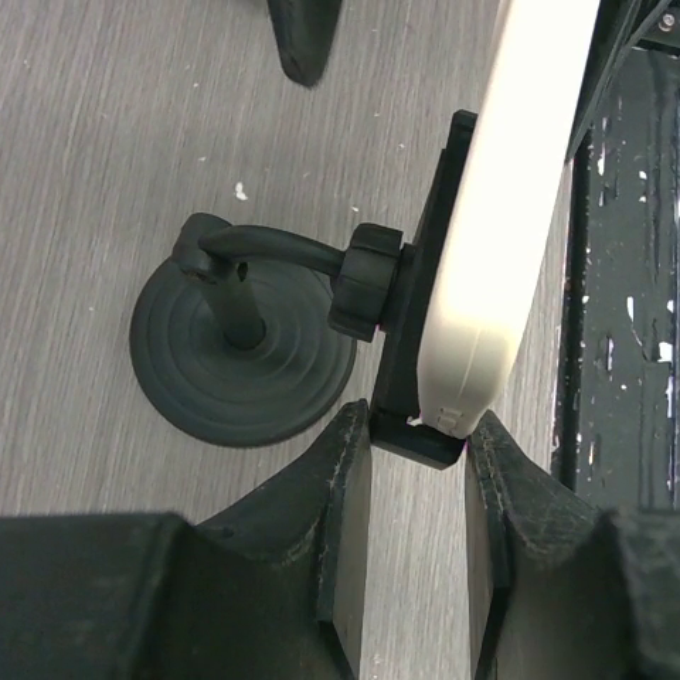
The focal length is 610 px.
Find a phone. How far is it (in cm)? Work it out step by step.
Pixel: (489, 268)
Edges: (456, 202), (548, 224)
Apparent span = sqrt((548 - 456)**2 + (224 - 202)**2) = 95 px
Physical span ~ 1.2 cm
Distance from the camera = focal length * physical span / apparent span = 610 * 1.2 / 95 = 7.7 cm
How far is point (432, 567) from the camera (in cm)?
31.9
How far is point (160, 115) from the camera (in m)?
0.335
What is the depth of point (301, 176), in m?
0.344
